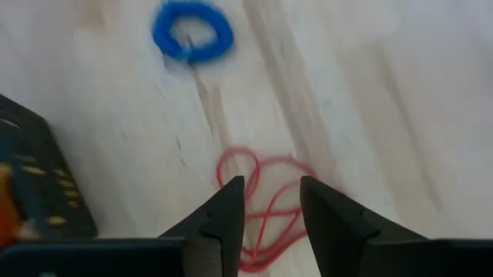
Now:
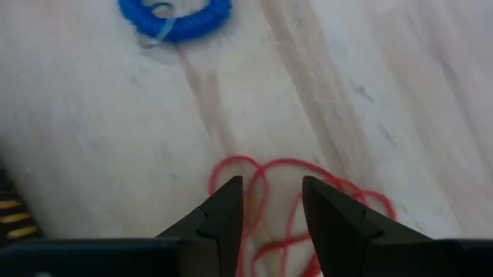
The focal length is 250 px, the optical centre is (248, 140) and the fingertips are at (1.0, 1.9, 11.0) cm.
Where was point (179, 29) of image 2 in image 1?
[194, 56]
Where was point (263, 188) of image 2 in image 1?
[249, 174]
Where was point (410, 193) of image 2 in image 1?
[363, 186]
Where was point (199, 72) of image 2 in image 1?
[207, 88]
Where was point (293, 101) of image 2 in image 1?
[276, 111]
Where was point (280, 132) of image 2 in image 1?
[264, 134]
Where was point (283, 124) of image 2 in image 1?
[268, 128]
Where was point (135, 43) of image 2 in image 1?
[162, 63]
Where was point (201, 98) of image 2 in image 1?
[207, 106]
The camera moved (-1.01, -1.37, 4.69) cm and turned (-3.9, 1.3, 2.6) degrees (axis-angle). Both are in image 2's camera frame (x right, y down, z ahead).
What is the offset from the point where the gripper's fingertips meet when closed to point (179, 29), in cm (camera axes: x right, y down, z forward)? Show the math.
Match in image 1: (194, 56)
Lens distortion: small
Corrected for the turn = (194, 56) rotated by (3.9, -1.3, -2.6) degrees = (182, 39)
Disparity in y = 39 − 29 = 10 px
Pixels from centre = 39 − 140 = -101 px
Depth = (focal length × move down − pixels from centre × move ahead) ÷ disparity = (250 × (-1.37) − (-101) × 4.69) ÷ 10 = (-342.5 − (-473.69)) ÷ 10 = 131.19 ÷ 10 = 13.1 cm
Right of the camera = (x − centre x) × depth ÷ focal length = (179 − 248) × 13.1 ÷ 250 = -3.6 cm
Down from the camera = (y − centre y) × depth ÷ focal length = (29 − 140) × 13.1 ÷ 250 = -5.8 cm
From the fingertips = (right, down, depth) − fingertips = (-3.6, -5.8, 13.1) − (1.0, 1.9, 11.0) = (-4.6, -7.7, 2.1) cm
Between the fingers? no
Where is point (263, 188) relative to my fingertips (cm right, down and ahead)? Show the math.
Match in image 1: (249, 174)
Lens distortion: small
Corrected for the turn = (249, 174) rotated by (3.9, -1.3, -2.6) degrees = (244, 157)
Disparity in y = 157 − 188 = -31 px
Pixels from centre = 157 − 140 = 17 px
Depth = (focal length × move down − pixels from centre × move ahead) ÷ disparity = (250 × (-1.37) − 17 × 4.69) ÷ (-31) = (-342.5 − 79.73) ÷ (-31) = -422.23 ÷ (-31) = 13.6 cm
Right of the camera = (x − centre x) × depth ÷ focal length = (263 − 248) × 13.6 ÷ 250 = 0.8 cm
Down from the camera = (y − centre y) × depth ÷ focal length = (188 − 140) × 13.6 ÷ 250 = 2.6 cm
From the fingertips = (right, down, depth) − fingertips = (0.8, 2.6, 13.6) − (1.0, 1.9, 11.0) = (-0.2, 0.7, 2.6) cm
Between the fingers? no
